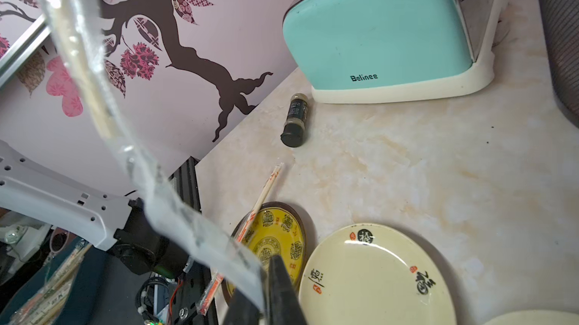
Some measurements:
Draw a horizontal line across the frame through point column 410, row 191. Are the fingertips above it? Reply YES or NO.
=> NO
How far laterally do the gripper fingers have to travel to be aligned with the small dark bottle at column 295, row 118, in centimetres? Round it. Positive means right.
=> 6
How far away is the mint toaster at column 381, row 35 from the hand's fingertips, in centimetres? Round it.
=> 33
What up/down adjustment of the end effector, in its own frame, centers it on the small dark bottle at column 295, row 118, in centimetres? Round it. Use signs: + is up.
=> -12
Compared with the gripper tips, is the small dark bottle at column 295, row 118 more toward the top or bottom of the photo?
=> top
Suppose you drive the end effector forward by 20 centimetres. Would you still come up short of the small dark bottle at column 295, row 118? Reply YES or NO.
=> YES
